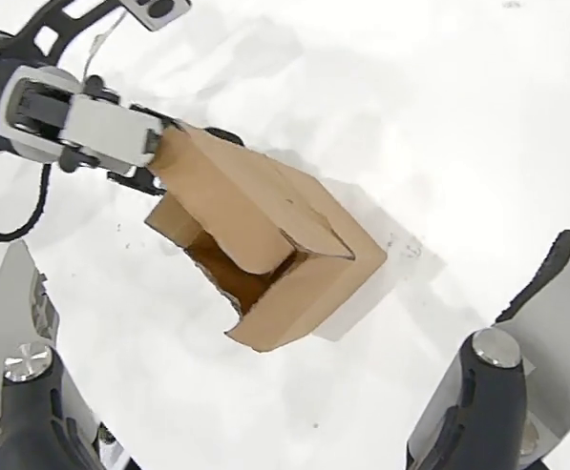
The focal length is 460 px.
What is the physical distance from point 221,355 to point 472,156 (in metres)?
0.240

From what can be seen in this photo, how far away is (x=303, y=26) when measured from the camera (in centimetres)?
35.2

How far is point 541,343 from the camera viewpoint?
0.283 feet

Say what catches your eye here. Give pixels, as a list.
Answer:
- carton (290, 261)

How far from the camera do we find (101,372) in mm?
427

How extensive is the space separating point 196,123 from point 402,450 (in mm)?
299

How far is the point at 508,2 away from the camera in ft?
0.934

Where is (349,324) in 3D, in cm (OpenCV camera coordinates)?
(4.1, 6.2, 32.6)

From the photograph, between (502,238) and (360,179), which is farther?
(360,179)

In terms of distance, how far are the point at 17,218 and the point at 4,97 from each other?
1.006 ft

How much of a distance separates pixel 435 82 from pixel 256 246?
19.7 centimetres

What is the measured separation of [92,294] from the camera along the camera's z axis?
438 mm

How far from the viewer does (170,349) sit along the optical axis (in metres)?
0.395

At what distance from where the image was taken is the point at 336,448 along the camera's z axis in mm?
326

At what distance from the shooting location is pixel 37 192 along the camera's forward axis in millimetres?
481

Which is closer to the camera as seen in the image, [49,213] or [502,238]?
[502,238]

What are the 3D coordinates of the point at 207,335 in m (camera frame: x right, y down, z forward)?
(-0.068, 0.081, 0.379)
